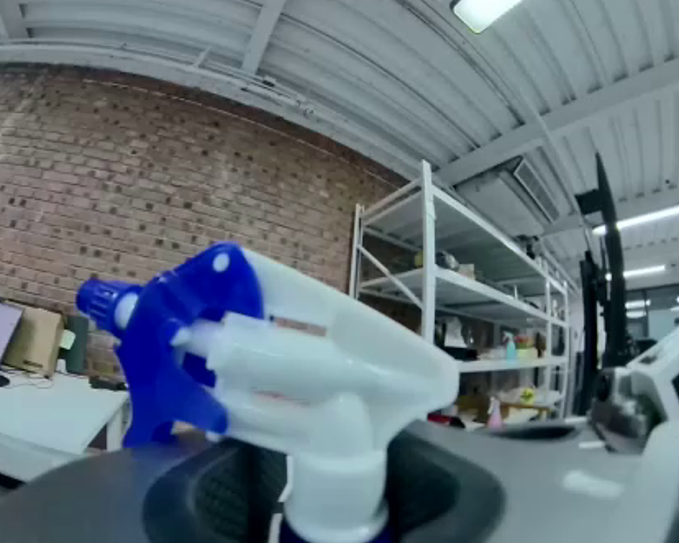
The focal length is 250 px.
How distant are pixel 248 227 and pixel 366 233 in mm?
785

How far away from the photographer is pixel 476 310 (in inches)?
79.58

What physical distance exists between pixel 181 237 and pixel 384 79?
169.8cm

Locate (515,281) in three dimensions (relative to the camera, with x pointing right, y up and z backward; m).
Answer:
(1.905, -0.081, -2.420)

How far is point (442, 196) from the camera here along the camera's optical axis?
4.047 ft

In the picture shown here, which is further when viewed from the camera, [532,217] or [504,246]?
[532,217]

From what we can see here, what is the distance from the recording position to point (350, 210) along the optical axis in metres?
1.70

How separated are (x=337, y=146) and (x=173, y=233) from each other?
128.8 cm

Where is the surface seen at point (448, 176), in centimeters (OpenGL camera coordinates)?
(109.4, 95.2, -234.4)

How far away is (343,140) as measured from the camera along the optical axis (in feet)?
5.85

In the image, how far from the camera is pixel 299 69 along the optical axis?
1488mm

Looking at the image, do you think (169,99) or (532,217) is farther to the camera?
(532,217)

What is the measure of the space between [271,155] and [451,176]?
5.793 feet

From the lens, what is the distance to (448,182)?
7.802 ft

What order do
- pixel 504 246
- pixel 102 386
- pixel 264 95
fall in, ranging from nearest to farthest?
pixel 102 386 → pixel 264 95 → pixel 504 246

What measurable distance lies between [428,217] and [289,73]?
4.744ft

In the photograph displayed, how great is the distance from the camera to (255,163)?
54.32 inches

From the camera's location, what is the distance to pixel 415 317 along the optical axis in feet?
6.05

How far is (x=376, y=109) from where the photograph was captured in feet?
5.96

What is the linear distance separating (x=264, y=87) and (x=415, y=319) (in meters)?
1.90

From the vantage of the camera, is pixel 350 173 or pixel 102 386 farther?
pixel 350 173

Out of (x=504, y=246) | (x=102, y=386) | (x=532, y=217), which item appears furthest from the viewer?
(x=532, y=217)

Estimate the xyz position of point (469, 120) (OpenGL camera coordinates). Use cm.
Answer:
(107.6, 123.2, -177.8)
